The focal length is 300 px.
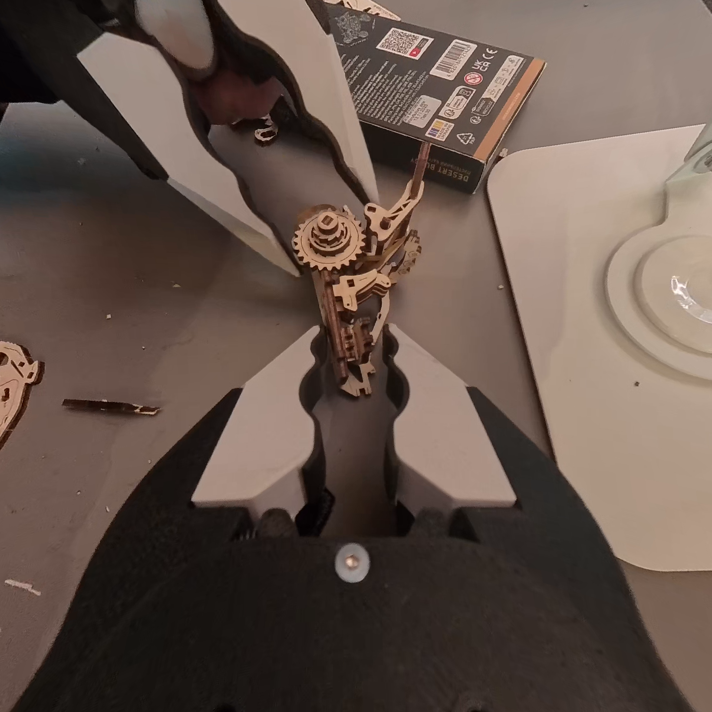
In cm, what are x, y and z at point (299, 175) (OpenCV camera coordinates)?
(-4.0, -12.6, 20.9)

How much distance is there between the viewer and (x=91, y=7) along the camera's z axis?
10.4 cm

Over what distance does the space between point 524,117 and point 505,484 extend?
0.813 ft

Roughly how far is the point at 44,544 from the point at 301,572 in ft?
0.615

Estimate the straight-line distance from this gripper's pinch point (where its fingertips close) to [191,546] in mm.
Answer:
114

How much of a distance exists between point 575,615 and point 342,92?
0.551 feet

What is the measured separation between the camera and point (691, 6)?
218mm

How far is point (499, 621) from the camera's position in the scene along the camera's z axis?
43mm

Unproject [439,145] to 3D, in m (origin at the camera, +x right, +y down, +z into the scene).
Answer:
(0.048, -0.121, 0.171)

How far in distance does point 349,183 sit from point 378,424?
0.116 meters

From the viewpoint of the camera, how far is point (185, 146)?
4.63 inches

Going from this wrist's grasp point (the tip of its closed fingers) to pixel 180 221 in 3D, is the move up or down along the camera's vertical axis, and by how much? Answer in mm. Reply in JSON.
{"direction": "up", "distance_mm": 78}

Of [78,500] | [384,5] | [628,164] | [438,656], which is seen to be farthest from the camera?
[384,5]

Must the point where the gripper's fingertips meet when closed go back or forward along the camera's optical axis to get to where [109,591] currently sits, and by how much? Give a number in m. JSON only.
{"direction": "back", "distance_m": 0.104}

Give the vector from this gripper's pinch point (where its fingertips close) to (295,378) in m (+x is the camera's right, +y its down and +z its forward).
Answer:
(-0.020, 0.022, -0.055)

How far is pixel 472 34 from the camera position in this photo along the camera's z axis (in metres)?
0.234

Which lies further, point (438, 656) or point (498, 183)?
point (498, 183)

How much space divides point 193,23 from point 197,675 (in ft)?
0.635

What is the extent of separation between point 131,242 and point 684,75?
0.389 meters

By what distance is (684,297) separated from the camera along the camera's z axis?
0.142 m

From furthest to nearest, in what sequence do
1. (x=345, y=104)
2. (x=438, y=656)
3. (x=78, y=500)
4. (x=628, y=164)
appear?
(x=628, y=164)
(x=78, y=500)
(x=345, y=104)
(x=438, y=656)

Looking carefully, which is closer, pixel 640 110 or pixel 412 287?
pixel 412 287

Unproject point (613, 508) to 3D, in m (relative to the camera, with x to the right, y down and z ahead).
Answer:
(0.109, 0.065, 0.126)

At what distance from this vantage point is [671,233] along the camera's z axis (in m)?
0.157

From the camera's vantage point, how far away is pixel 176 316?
184mm

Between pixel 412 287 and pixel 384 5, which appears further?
pixel 384 5

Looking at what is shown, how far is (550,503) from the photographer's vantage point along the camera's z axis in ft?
0.204
